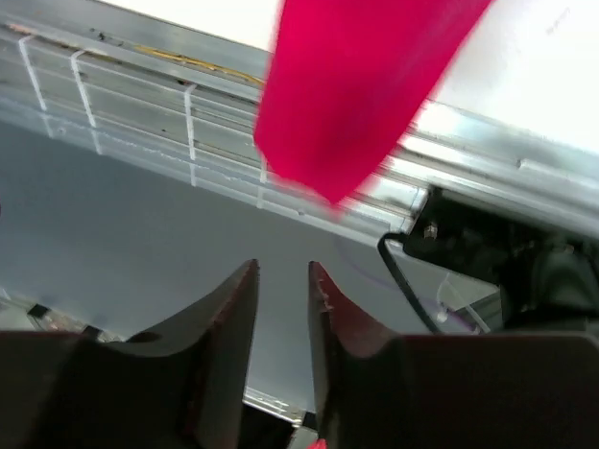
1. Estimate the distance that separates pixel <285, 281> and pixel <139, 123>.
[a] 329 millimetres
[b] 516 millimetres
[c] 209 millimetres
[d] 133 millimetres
c
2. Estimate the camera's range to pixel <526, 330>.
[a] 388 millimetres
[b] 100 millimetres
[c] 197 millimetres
c
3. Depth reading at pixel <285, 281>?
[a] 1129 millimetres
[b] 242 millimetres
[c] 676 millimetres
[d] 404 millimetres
d
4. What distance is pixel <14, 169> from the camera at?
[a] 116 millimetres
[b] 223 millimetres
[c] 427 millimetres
c
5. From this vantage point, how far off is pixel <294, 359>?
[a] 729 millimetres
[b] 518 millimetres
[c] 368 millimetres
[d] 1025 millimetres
b
